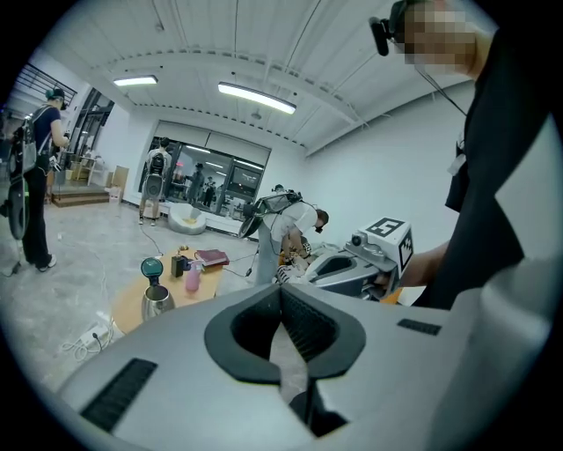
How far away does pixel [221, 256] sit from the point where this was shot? 1.07 m
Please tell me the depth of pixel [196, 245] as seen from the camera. 2.25 m
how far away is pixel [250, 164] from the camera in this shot 3.59 m
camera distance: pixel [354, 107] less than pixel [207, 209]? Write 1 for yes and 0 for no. 1
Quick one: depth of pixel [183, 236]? 2.38 m
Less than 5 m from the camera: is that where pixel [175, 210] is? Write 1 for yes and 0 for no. 1
